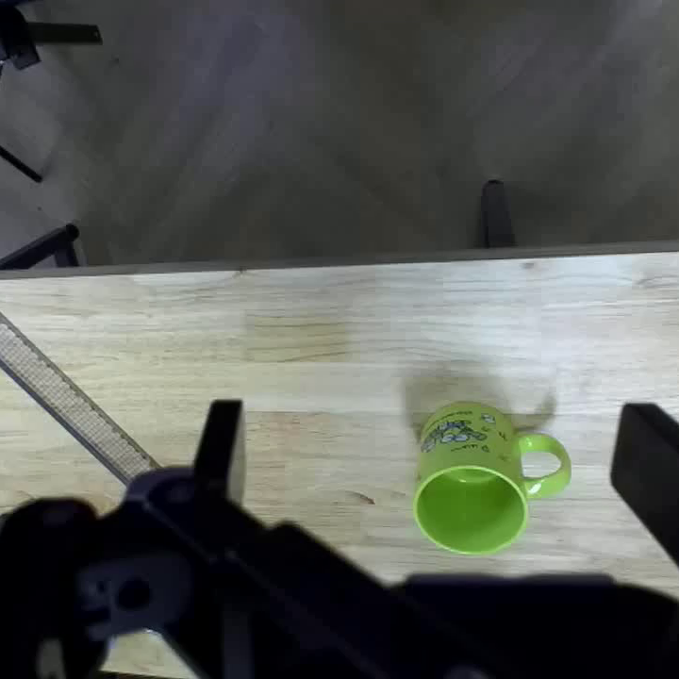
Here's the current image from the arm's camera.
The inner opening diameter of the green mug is 81 mm.
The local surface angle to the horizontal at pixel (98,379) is 0°.
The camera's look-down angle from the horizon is 63°.
